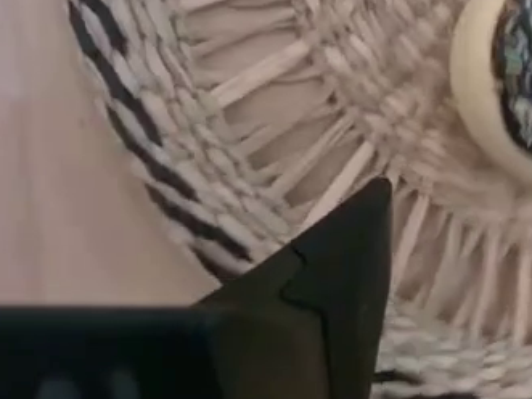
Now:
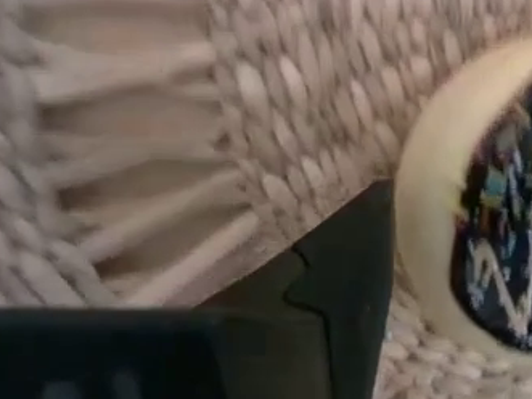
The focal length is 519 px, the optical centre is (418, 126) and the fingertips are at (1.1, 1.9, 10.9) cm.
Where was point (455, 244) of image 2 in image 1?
[500, 107]
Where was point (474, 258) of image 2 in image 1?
[517, 111]
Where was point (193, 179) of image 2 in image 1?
[323, 130]
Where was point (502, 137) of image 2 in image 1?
[507, 27]
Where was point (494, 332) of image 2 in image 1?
out of view
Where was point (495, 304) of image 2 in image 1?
out of view
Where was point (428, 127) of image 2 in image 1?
[458, 45]
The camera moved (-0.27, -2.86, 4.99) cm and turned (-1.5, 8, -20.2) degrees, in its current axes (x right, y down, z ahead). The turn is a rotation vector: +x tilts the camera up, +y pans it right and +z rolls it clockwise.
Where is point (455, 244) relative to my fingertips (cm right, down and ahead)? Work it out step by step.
Same point in image 1: (500, 107)
Lens distortion: small
With the camera's turn undone = (500, 107) rotated by (1.5, -8, 20.2) degrees = (432, 111)
Parallax in y = 111 − 244 = -133 px
Pixels from centre = 111 − 126 = -15 px
Depth = (focal length × move down − pixels from centre × move ahead) / parallax = (519 × (-2.86) − (-15) × 4.99) / (-133) = (-1484.34 − (-74.85)) / (-133) = -1409.49 / (-133) = 10.6 cm
Right of the camera = (x − centre x) × depth / focal length = (455 − 418) × 10.6 / 519 = 0.8 cm
Down from the camera = (y − centre y) × depth / focal length = (244 − 126) × 10.6 / 519 = 2.4 cm
Offset = (right, down, depth) − fingertips = (0.8, 2.4, 10.6) − (1.1, 1.9, 10.9) = (-0.3, 0.5, -0.3) cm
Is that point where the fingertips would close? yes
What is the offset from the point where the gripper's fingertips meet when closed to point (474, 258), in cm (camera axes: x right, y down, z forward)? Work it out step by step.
Same point in image 1: (517, 111)
Lens distortion: small
With the camera's turn undone = (517, 111) rotated by (1.5, -8, 20.2) degrees = (446, 120)
Parallax in y = 120 − 258 = -138 px
Pixels from centre = 120 − 126 = -6 px
Depth = (focal length × move down − pixels from centre × move ahead) / parallax = (519 × (-2.86) − (-6) × 4.99) / (-138) = (-1484.34 − (-29.94)) / (-138) = -1454.4 / (-138) = 10.5 cm
Right of the camera = (x − centre x) × depth / focal length = (474 − 418) × 10.5 / 519 = 1.1 cm
Down from the camera = (y − centre y) × depth / focal length = (258 − 126) × 10.5 / 519 = 2.7 cm
Offset = (right, down, depth) − fingertips = (1.1, 2.7, 10.5) − (1.1, 1.9, 10.9) = (0.0, 0.8, -0.4) cm
Is that point where the fingertips would close? yes
